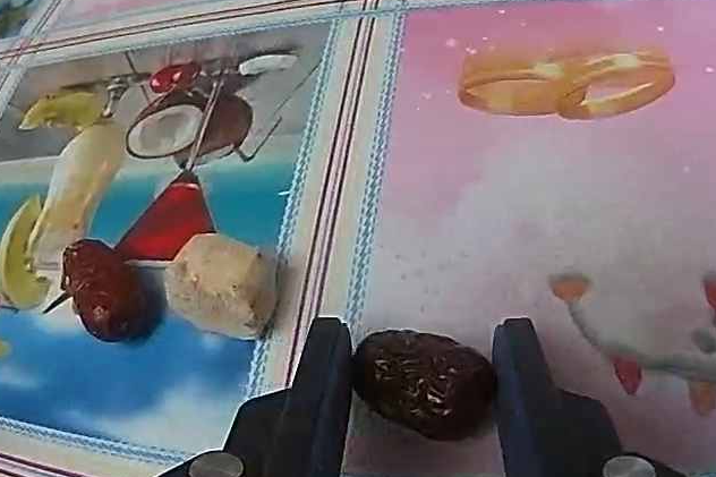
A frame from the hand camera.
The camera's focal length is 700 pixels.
Across the image, toward the beige chunk, which way does the dark wrinkled date need to go? Left or right?
Answer: Left.
Is the beige chunk too wide to fit in the gripper, which opens to 1 cm? (yes/no)
Answer: Yes.
Against the dark wrinkled date, is the beige chunk down or up in the picture?
Answer: Up.
